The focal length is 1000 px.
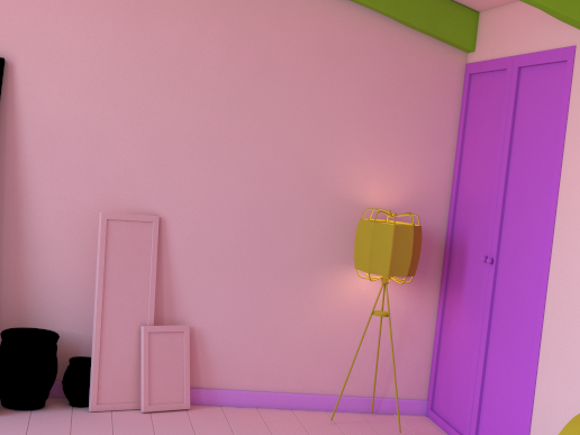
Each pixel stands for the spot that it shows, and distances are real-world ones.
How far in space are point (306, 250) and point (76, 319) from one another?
1626 millimetres

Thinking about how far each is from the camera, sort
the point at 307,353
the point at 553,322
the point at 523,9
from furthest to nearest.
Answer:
1. the point at 307,353
2. the point at 523,9
3. the point at 553,322

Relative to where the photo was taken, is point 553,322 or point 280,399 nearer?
point 553,322

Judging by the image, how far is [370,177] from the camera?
7057 mm

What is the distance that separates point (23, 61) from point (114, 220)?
3.92ft

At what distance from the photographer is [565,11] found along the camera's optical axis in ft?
17.2

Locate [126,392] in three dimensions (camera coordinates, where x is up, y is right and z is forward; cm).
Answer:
(-115, -107, 663)

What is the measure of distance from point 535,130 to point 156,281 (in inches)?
107

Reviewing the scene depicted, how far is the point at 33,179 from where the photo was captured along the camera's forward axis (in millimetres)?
6619

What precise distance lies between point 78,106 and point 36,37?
0.51m

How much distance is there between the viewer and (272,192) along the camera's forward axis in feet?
22.8

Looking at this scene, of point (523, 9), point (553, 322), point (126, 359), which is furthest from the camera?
point (126, 359)

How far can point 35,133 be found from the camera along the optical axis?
659cm

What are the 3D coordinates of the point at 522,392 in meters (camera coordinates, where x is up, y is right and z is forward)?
(-1.02, 1.36, 5.82)

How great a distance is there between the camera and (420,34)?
7038 mm

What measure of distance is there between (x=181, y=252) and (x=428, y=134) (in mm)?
1944

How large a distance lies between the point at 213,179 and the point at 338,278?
114 centimetres

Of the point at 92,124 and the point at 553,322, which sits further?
the point at 92,124

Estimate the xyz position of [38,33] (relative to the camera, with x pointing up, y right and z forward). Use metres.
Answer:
(1.21, -1.64, 6.54)

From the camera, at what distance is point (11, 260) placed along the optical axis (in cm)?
664

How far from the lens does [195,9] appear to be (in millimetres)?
6720

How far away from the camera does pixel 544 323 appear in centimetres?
558
